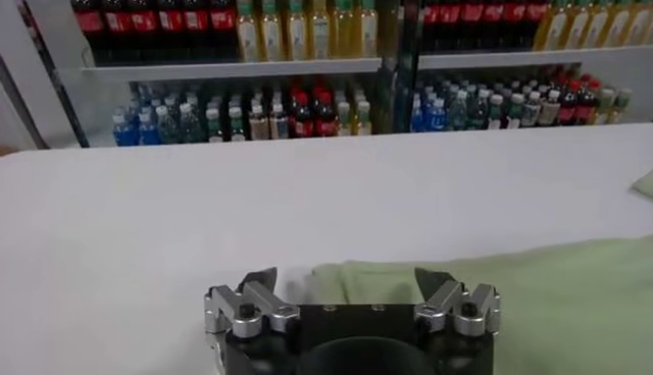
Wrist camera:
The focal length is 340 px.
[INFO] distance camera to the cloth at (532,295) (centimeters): 22.9
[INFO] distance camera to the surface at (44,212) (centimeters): 29.4
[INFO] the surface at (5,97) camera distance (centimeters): 152.2
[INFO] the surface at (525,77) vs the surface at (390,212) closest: surface at (390,212)
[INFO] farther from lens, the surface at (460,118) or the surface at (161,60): surface at (460,118)
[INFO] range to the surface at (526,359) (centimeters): 19.5
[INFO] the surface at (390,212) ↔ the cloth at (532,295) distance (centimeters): 12.2
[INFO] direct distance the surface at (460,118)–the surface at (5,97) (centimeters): 197.3
